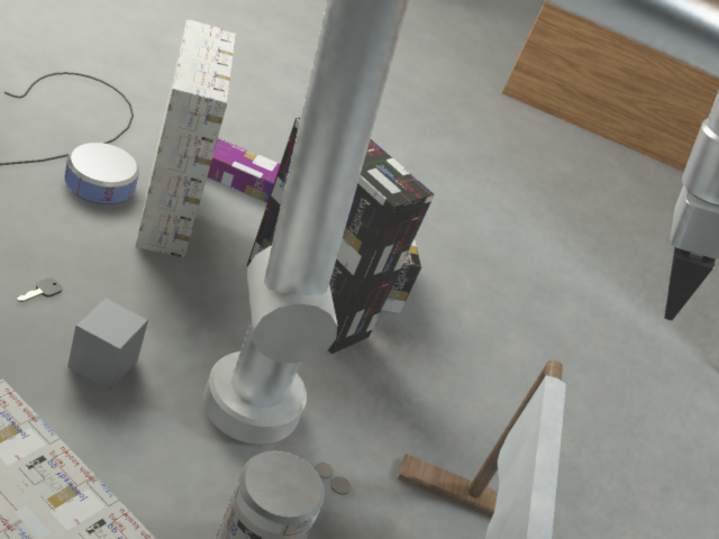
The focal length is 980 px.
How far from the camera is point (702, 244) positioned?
92.3 cm

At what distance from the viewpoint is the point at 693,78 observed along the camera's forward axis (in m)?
1.672

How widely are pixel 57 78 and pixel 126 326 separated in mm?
538

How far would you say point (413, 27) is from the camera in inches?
73.62

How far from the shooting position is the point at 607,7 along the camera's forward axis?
0.752 metres

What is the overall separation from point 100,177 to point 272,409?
38.1 cm

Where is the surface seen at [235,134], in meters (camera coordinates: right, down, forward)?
(-0.176, -0.192, 1.399)

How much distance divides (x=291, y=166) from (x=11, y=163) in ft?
1.699

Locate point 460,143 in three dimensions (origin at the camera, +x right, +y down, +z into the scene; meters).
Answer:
(0.163, -0.205, 1.589)

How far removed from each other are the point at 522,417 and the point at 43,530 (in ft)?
1.373

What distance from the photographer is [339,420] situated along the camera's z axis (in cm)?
105.0

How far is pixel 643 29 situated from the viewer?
0.775 meters

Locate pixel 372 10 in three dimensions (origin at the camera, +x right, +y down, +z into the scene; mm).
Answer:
(9, -187, 709)

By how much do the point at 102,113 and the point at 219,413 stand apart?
0.543 m

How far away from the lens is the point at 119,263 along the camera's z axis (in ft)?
3.689

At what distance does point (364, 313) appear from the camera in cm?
111.0

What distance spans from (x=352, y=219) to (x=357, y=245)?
2.8cm

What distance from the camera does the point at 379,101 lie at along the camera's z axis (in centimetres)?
77.8
